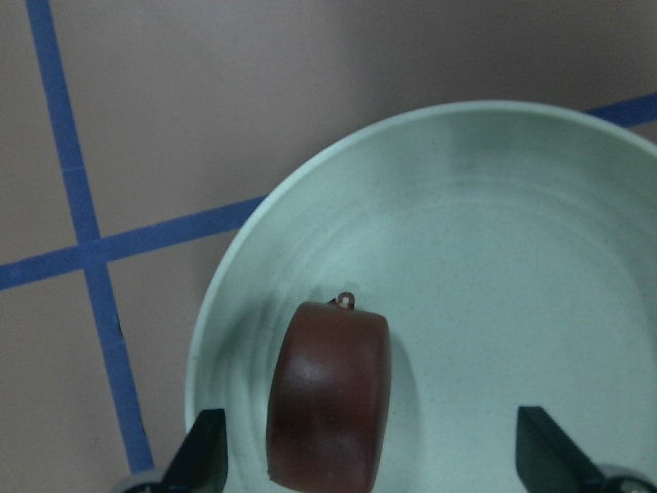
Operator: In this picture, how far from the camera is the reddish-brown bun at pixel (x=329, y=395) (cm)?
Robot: Roughly 14.3 centimetres.
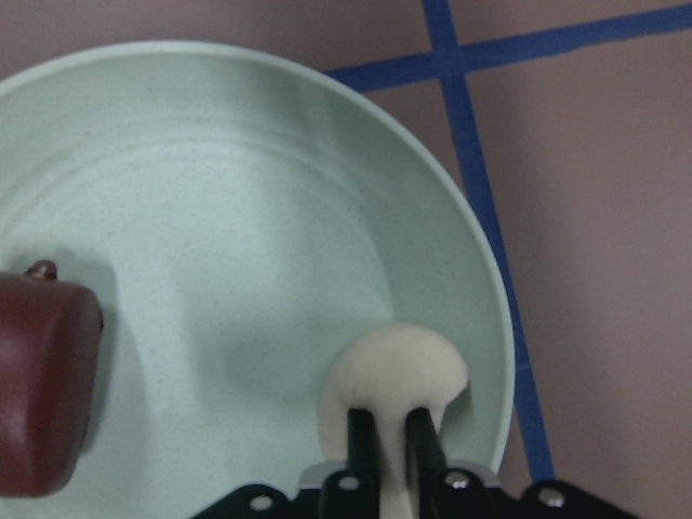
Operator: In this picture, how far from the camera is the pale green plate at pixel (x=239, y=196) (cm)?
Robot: Roughly 16.9 centimetres.
